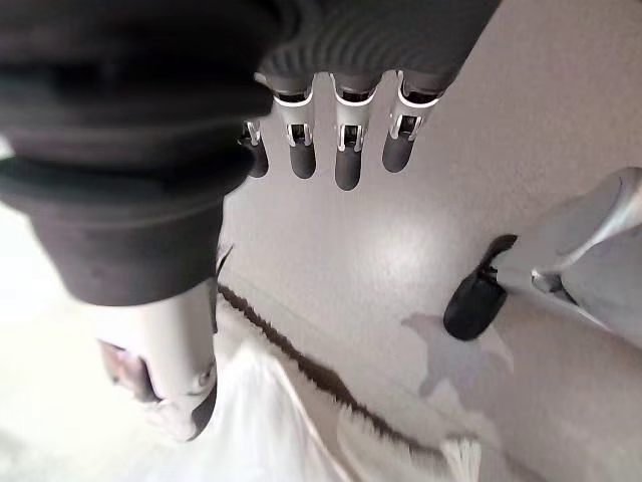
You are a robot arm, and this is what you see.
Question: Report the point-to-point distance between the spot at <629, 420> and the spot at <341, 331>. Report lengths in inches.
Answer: approximately 19.1 inches

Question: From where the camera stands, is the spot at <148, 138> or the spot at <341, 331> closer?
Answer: the spot at <148, 138>

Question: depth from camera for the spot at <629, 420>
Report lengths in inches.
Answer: approximately 19.8 inches

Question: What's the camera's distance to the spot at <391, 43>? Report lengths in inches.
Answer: approximately 3.8 inches

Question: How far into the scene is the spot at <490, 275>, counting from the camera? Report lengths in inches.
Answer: approximately 21.6 inches

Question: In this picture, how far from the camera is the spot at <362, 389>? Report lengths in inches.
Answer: approximately 23.8 inches

